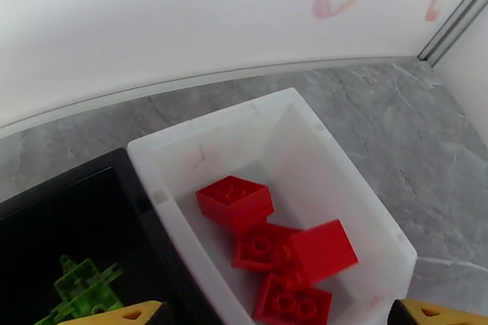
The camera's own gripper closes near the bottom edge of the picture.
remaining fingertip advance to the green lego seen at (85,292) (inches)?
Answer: About 1.4 in.
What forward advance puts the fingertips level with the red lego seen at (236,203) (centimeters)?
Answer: About 10.0 cm.
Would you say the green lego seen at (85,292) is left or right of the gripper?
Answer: The green lego seen at (85,292)? left.
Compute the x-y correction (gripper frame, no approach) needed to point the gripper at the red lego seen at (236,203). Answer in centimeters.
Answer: The sideways and vertical offset from the gripper's axis to the red lego seen at (236,203) is 3.0 cm left and 2.3 cm down.
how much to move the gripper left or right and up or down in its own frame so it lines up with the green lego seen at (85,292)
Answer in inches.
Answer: Move the gripper 4.7 in left and 1.9 in down.
